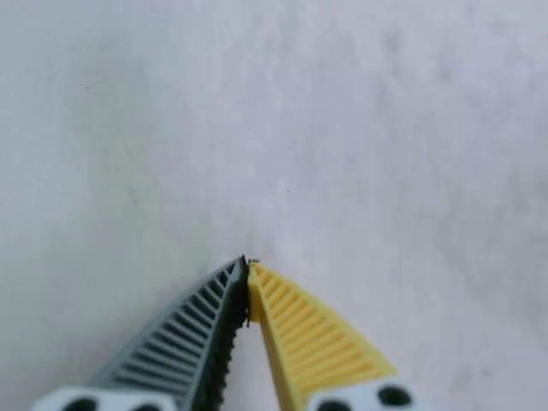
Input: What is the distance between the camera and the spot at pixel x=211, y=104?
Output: 6.6 in.
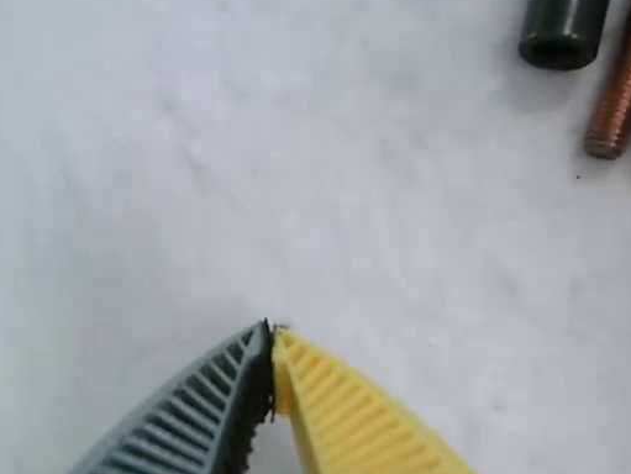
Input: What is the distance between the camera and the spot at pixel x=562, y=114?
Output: 5.5 in.
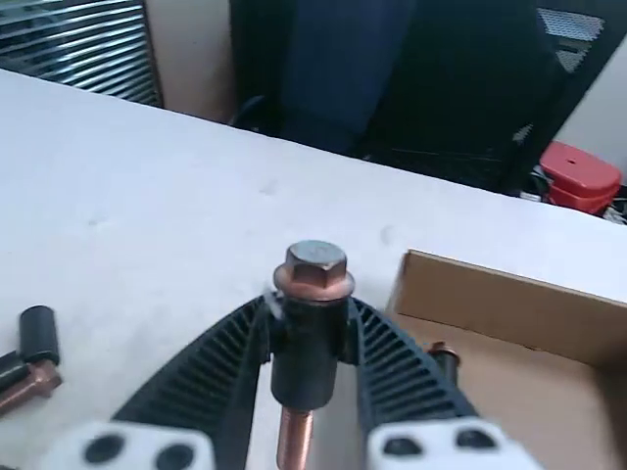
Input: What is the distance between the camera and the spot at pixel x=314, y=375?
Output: 4.9 in.
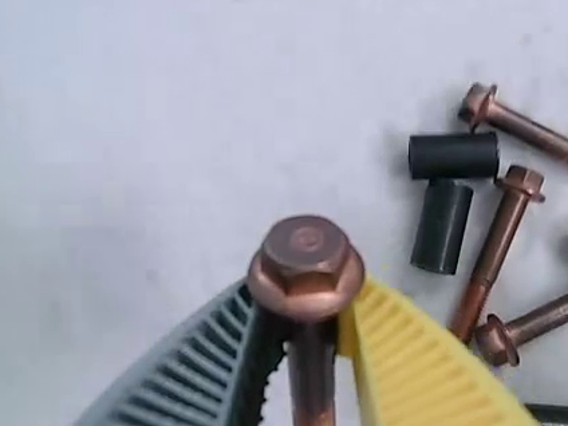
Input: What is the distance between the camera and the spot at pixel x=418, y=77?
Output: 9.8 in.
